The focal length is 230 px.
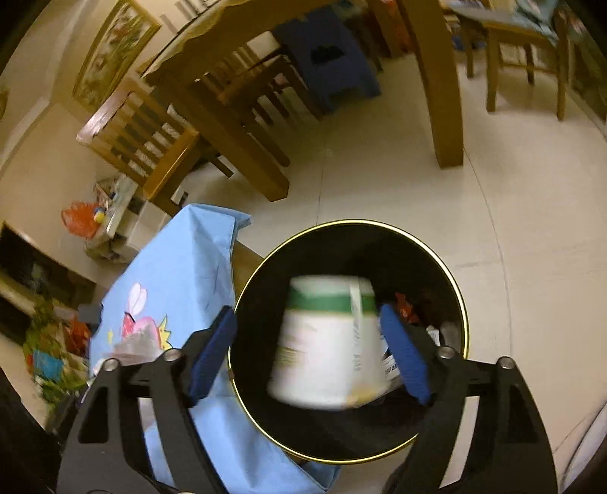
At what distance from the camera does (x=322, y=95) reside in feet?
3.578

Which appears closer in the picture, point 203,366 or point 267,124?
point 203,366

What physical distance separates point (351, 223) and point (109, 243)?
2.418 meters

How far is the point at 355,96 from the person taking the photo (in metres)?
1.181

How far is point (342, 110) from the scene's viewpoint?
116.4 cm

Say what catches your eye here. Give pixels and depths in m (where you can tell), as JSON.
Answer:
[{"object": "green band", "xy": [324, 303]}, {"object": "bin", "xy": [447, 273], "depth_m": 0.170}]

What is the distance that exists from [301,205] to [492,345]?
84.5 centimetres

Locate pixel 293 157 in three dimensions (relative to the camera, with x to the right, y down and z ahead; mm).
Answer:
(-68, -446, 1140)

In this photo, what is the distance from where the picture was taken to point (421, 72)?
44.4 centimetres

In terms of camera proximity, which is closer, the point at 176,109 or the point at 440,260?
the point at 440,260

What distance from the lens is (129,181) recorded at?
1249mm

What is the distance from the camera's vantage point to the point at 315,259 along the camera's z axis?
0.941 ft

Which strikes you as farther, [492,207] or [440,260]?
[492,207]

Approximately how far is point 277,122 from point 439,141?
115.7 centimetres

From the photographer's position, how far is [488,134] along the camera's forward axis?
648 millimetres

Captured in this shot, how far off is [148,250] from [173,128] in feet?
3.146

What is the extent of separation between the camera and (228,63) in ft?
3.567

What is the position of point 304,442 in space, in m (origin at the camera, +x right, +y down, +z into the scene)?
(-0.002, 0.199, 0.173)
